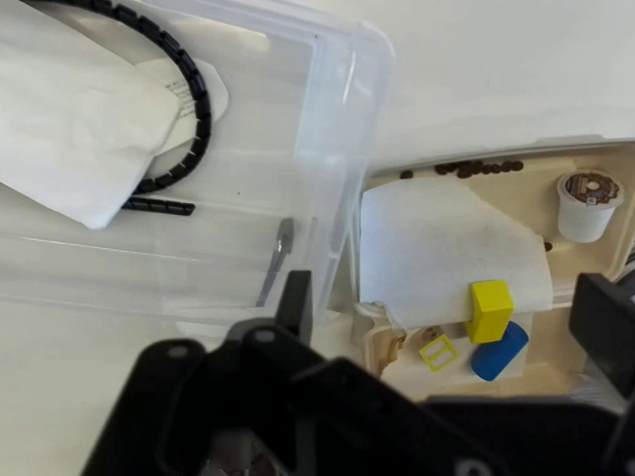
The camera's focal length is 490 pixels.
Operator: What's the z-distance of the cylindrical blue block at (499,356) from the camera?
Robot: approximately 464 mm
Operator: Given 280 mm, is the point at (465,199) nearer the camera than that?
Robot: no
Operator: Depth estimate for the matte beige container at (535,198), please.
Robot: approximately 407 mm
